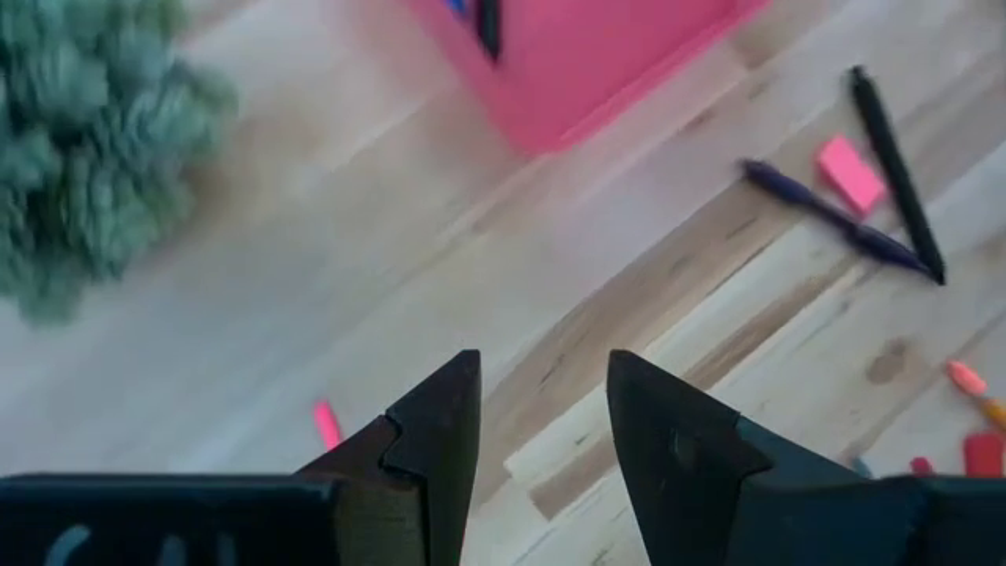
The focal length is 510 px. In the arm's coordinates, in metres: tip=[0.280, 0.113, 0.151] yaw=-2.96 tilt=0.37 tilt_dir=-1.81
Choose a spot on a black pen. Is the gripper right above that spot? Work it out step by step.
Black pen: pixel (865, 91)
Where the gripper would land: (478, 320)
Gap right in the image ≈ 0.236 m
Gap up in the image ≈ 0.134 m
Image right, in the arm's axes = (cos(yaw), sin(yaw)) = (cos(-2.96), sin(-2.96)) = (-0.984, -0.181)
Image up, in the arm's axes = (-sin(yaw), cos(yaw)) = (0.181, -0.984)
Move = gap right × image right + gap up × image up = 0.236 × (-0.984, -0.181) + 0.134 × (0.181, -0.984) = (-0.208, -0.175) m
Target = tip + move = (0.280, 0.113) + (-0.208, -0.175) = (0.072, -0.062) m
Distance to move = √((-0.208)² + (-0.175)²) = 0.272 m
Lined up (within 0.02 m)? 0.272 ≥ 0.02, so no
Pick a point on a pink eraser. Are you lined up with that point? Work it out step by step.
Pink eraser: pixel (846, 170)
Where the gripper would land: (478, 320)
Gap right in the image ≈ 0.221 m
Gap up in the image ≈ 0.085 m
Image right, in the arm's axes = (cos(yaw), sin(yaw)) = (cos(-2.96), sin(-2.96)) = (-0.984, -0.181)
Image up, in the arm's axes = (-sin(yaw), cos(yaw)) = (0.181, -0.984)
Move = gap right × image right + gap up × image up = 0.221 × (-0.984, -0.181) + 0.085 × (0.181, -0.984) = (-0.202, -0.124) m
Target = tip + move = (0.280, 0.113) + (-0.202, -0.124) = (0.078, -0.011) m
Distance to move = √((-0.202)² + (-0.124)²) = 0.237 m
Lined up (within 0.02 m)? 0.237 ≥ 0.02, so no
